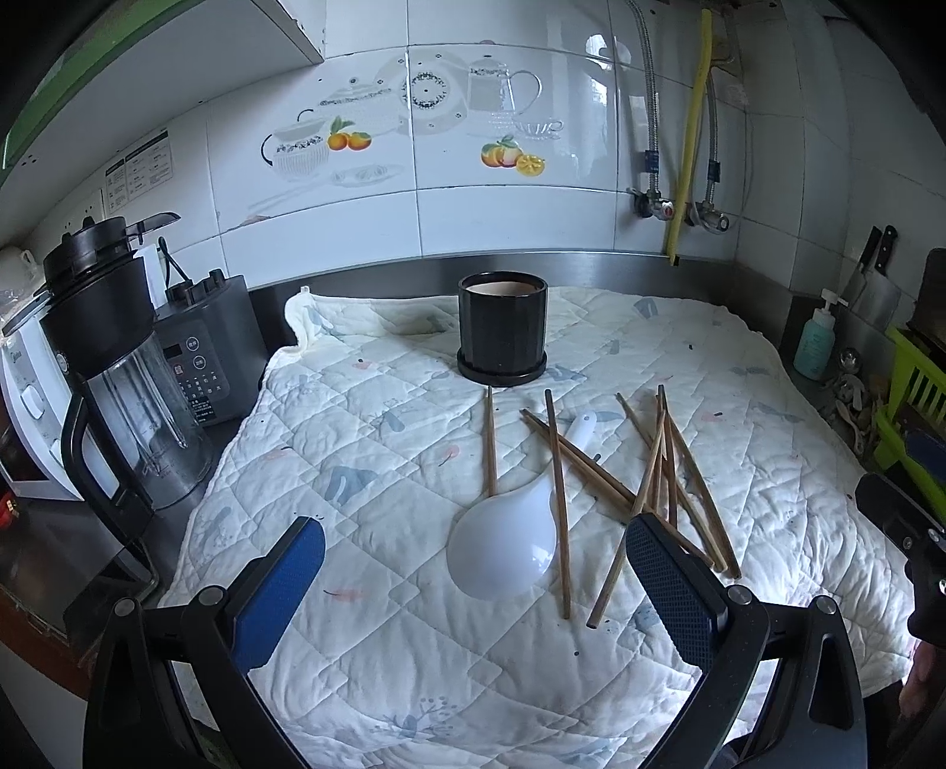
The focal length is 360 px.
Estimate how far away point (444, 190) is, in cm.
46.4
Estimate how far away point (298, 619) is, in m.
0.197
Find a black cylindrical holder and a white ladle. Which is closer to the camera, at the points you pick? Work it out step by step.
Black cylindrical holder: pixel (501, 351), depth ≈ 39.9 cm
White ladle: pixel (501, 546), depth ≈ 24.5 cm
Comparison: 24.5 < 39.9
Answer: white ladle
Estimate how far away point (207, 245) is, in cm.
42.5
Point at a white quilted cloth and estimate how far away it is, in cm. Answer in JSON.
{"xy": [389, 668], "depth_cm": 17.6}
